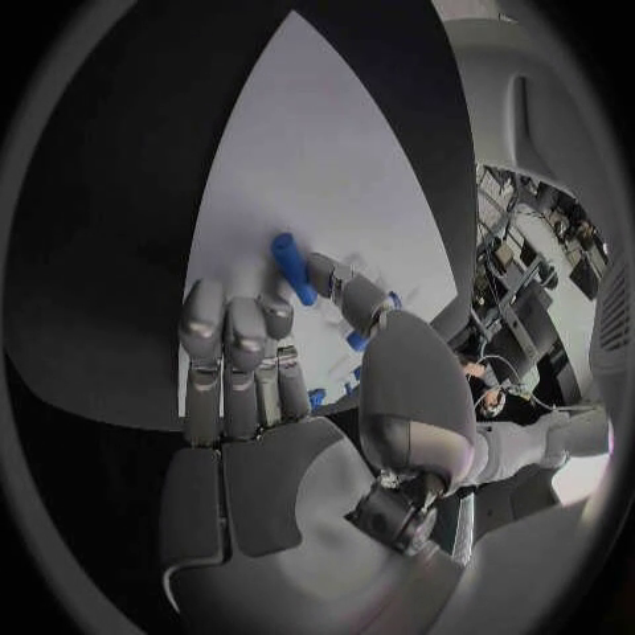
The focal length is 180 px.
between the surface at (373,307) and the surface at (311,242) which is further from camera
surface at (311,242)
Quick one: depth of the surface at (406,240), in mm? No need to be exact. Number only.
141
Is the surface at (400,148) less than 160 millimetres out from the lens? (yes/no)
Yes.
Find the distance between the surface at (431,183) and the camera. Measure in mm. No need to be exact. Number only.
109
